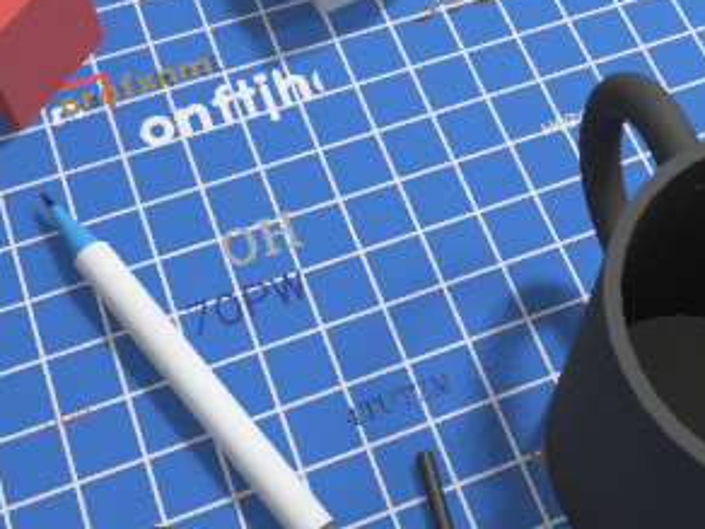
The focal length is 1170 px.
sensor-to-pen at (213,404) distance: 27.5 centimeters
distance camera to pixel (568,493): 25.9 centimeters
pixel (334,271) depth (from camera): 29.9 centimeters
